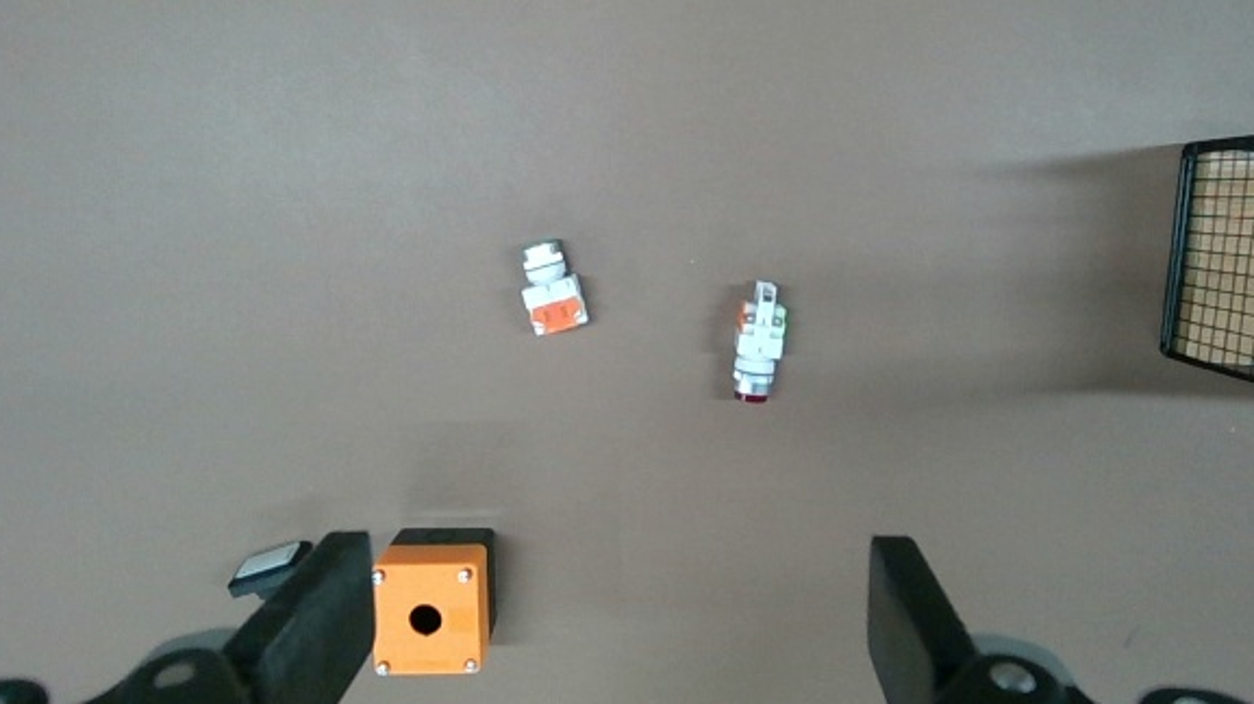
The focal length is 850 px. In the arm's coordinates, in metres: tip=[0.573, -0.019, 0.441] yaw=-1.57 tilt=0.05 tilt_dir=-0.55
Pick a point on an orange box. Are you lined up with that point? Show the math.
Orange box: at (433, 581)
Where the gripper would land: (644, 326)
Offset right in the image: about -0.143 m
Offset up in the image: about -0.162 m
Image right, in the arm's axes = (cos(yaw), sin(yaw)) = (cos(-1.57), sin(-1.57)) = (0.001, -1.000)
Image up, in the arm's axes = (-sin(yaw), cos(yaw)) = (1.000, 0.001)
Move = offset right * image right + offset up * image up = -0.143 * (0.001, -1.000) + (-0.162) * (1.000, 0.001) = (-0.162, 0.143) m
New position = tip + move = (0.573, -0.019) + (-0.162, 0.143) = (0.411, 0.124) m
Distance to move = sqrt((-0.162)^2 + 0.143^2) = 0.216 m
Lined up (within 0.02 m)? 0.216 >= 0.02, so no
